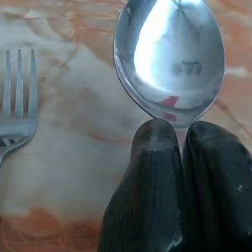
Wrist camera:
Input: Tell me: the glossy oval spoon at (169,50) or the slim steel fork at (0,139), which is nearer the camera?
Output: the glossy oval spoon
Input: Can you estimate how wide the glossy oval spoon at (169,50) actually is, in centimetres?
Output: around 4.8 cm
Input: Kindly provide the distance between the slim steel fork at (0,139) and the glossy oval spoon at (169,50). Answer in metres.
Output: around 0.083 m
